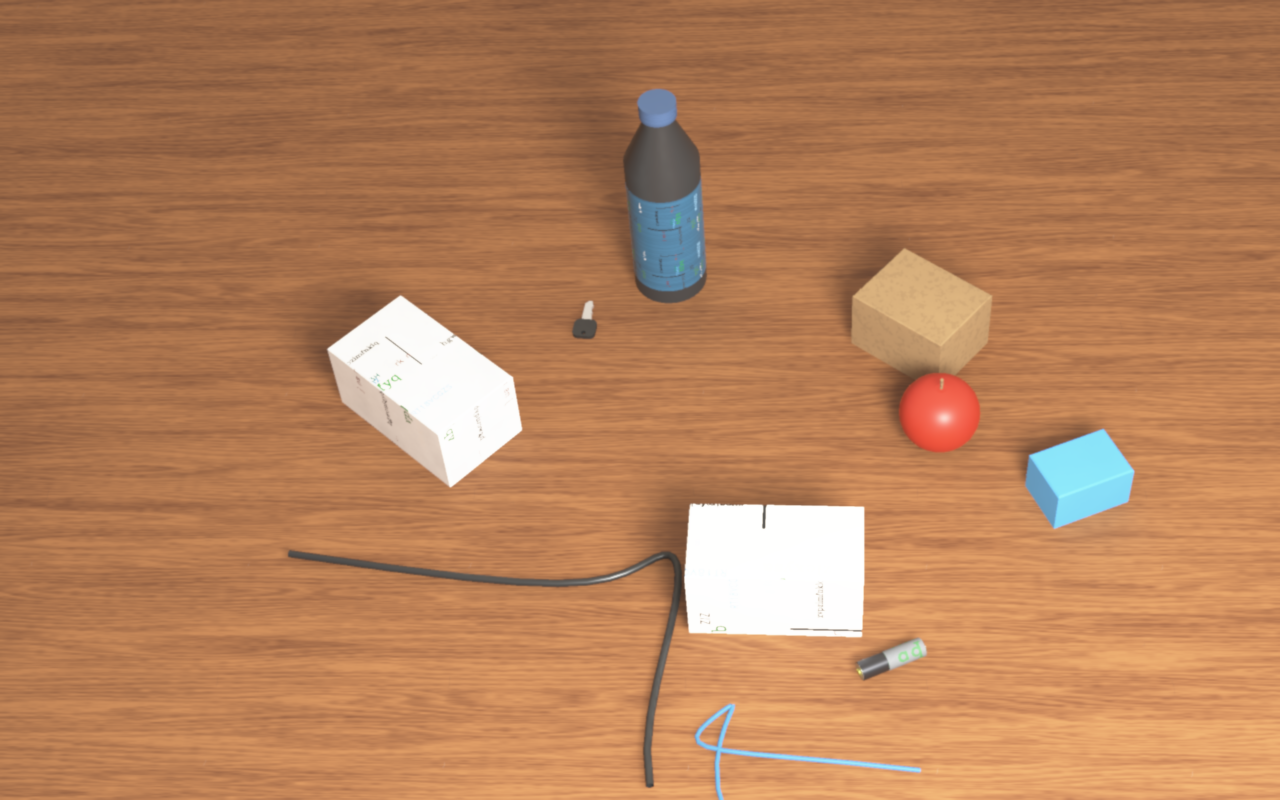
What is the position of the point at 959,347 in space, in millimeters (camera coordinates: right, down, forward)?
(253, -42, 1550)

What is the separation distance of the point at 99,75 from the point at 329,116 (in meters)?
0.24

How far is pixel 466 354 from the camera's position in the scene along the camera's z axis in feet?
5.03

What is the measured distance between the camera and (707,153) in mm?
1762

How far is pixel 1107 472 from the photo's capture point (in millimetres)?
1449

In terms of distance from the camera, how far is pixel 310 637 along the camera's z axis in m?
1.45

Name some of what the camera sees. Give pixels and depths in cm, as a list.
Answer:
- block (1079,478): 144.7 cm
- box (920,317): 153.8 cm

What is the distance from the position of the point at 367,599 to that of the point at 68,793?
0.827 feet

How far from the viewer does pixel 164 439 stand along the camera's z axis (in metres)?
1.58

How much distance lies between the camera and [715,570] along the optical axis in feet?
4.52

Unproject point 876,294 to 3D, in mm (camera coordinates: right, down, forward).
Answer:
(188, -84, 1558)

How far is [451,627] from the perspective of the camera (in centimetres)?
144.7

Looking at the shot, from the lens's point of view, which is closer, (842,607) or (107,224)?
(842,607)

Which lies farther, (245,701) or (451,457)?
(451,457)

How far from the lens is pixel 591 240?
1.70 meters

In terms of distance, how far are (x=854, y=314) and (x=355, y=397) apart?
40.6 centimetres

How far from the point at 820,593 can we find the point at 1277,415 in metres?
0.41
